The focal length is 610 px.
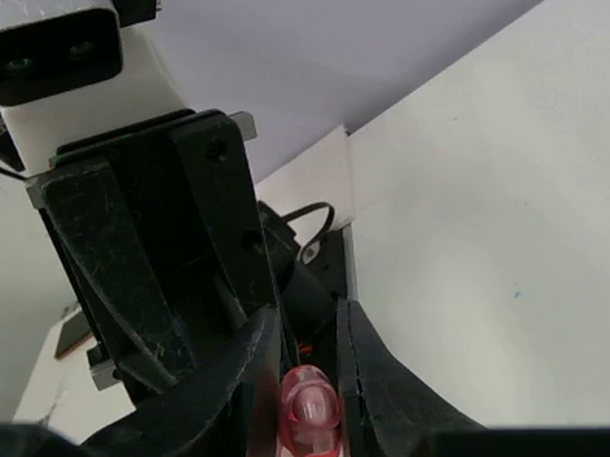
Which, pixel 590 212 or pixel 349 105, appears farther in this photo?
pixel 349 105

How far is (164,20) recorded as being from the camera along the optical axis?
67.0cm

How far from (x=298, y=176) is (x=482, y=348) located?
37.5 centimetres

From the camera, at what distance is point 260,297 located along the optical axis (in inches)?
8.07

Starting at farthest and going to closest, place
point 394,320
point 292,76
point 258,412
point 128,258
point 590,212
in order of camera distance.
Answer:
point 292,76
point 394,320
point 590,212
point 128,258
point 258,412

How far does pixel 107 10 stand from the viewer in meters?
0.174

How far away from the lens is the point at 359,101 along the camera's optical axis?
72.8 cm

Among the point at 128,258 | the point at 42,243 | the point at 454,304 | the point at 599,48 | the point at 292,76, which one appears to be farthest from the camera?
the point at 42,243

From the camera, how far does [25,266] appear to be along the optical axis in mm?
1005

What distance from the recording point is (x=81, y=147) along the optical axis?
0.205 m

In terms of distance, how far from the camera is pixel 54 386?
83.7cm

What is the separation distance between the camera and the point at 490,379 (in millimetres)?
384

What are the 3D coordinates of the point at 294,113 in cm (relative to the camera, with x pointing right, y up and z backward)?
(-1.2, 13.9, -74.1)

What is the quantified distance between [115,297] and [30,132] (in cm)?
6.1

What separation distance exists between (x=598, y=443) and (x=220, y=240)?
17.6 centimetres

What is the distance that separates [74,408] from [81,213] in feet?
2.120

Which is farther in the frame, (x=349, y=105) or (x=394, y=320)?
(x=349, y=105)

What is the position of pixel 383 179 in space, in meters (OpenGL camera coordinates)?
(0.079, 0.048, -0.607)

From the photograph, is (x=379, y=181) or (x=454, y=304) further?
(x=379, y=181)

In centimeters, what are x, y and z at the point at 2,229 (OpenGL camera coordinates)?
(-46.5, -0.1, -95.6)

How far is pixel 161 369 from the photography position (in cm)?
19.3

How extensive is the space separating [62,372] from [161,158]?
0.735 metres

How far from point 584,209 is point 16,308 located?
3.185 feet
